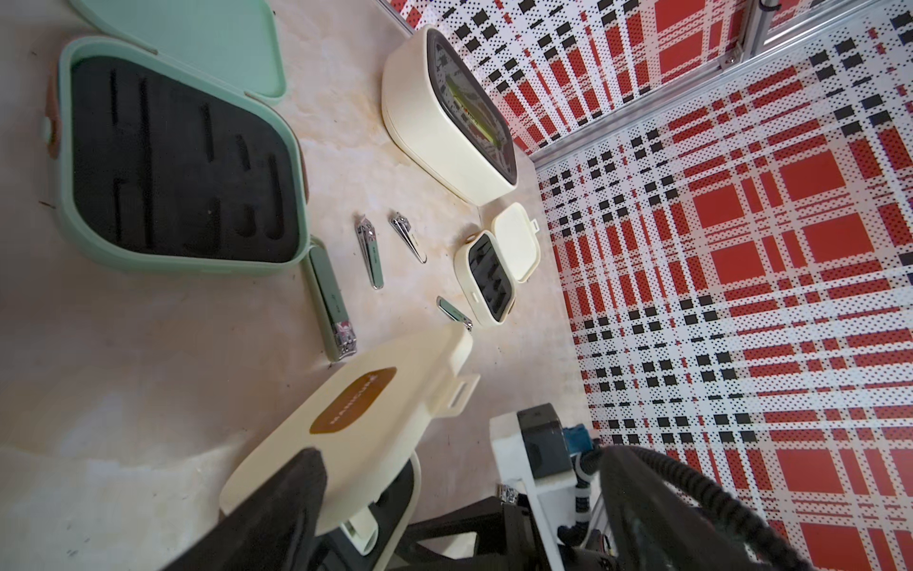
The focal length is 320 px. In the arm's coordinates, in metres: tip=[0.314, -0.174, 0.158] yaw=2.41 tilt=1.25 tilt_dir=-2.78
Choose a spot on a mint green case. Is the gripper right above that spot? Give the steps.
Mint green case: pixel (207, 42)
Going straight down, the gripper lands at: (253, 472)
Error right in the image ≈ -0.098 m
Error up in the image ≈ 0.221 m
Image right, in the arm's axes = (cos(yaw), sin(yaw)) = (cos(2.41), sin(2.41)) = (-0.744, 0.668)
Image up, in the arm's axes = (-sin(yaw), cos(yaw)) = (-0.668, -0.744)
Move = error right · image right + error up · image up = -0.098 · (-0.744, 0.668) + 0.221 · (-0.668, -0.744) = (-0.075, -0.230) m
New position = tip + move = (0.314, -0.174) + (-0.075, -0.230) = (0.239, -0.404) m
Distance to move = √((-0.075)² + (-0.230)²) = 0.242 m
Lined up (within 0.02 m)? 0.242 ≥ 0.02, so no
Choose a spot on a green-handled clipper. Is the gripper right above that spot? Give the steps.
Green-handled clipper: pixel (337, 331)
Going straight down, the gripper lands at: (253, 472)
Error right in the image ≈ 0.034 m
Error up in the image ≈ 0.082 m
Image right, in the arm's axes = (cos(yaw), sin(yaw)) = (cos(2.41), sin(2.41)) = (-0.744, 0.668)
Image up, in the arm's axes = (-sin(yaw), cos(yaw)) = (-0.668, -0.744)
Move = error right · image right + error up · image up = 0.034 · (-0.744, 0.668) + 0.082 · (-0.668, -0.744) = (-0.080, -0.038) m
New position = tip + move = (0.314, -0.174) + (-0.080, -0.038) = (0.234, -0.212) m
Distance to move = √((-0.080)² + (-0.038)²) = 0.089 m
Lined up (within 0.02 m)? 0.089 ≥ 0.02, so no
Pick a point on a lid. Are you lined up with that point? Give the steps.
Lid: pixel (515, 231)
Going straight down, the gripper lands at: (253, 472)
Error right in the image ≈ 0.295 m
Error up in the image ≈ 0.324 m
Image right, in the arm's axes = (cos(yaw), sin(yaw)) = (cos(2.41), sin(2.41)) = (-0.744, 0.668)
Image up, in the arm's axes = (-sin(yaw), cos(yaw)) = (-0.668, -0.744)
Move = error right · image right + error up · image up = 0.295 · (-0.744, 0.668) + 0.324 · (-0.668, -0.744) = (-0.436, -0.044) m
New position = tip + move = (0.314, -0.174) + (-0.436, -0.044) = (-0.122, -0.218) m
Distance to move = √((-0.436)² + (-0.044)²) = 0.438 m
Lined up (within 0.02 m)? 0.438 ≥ 0.02, so no
